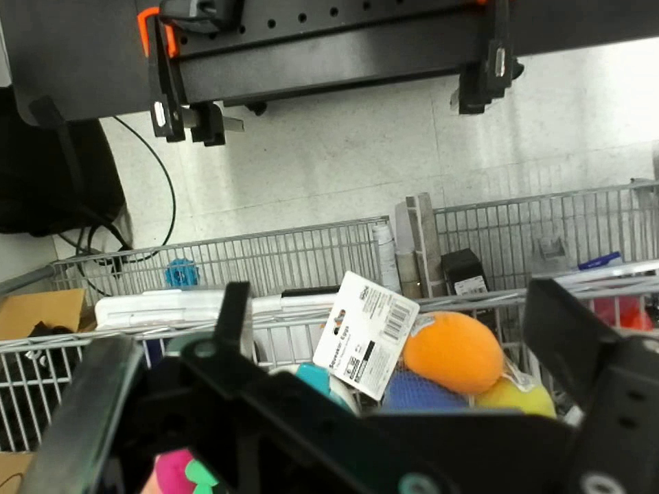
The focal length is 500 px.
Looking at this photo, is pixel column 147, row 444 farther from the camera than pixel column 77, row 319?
no
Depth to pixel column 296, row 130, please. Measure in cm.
117.5
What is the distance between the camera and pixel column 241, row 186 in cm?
121.6
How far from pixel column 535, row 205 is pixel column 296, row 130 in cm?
54.8
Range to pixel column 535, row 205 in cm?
108.3
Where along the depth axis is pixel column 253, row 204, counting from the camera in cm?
121.9
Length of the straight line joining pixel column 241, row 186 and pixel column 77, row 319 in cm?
47.6
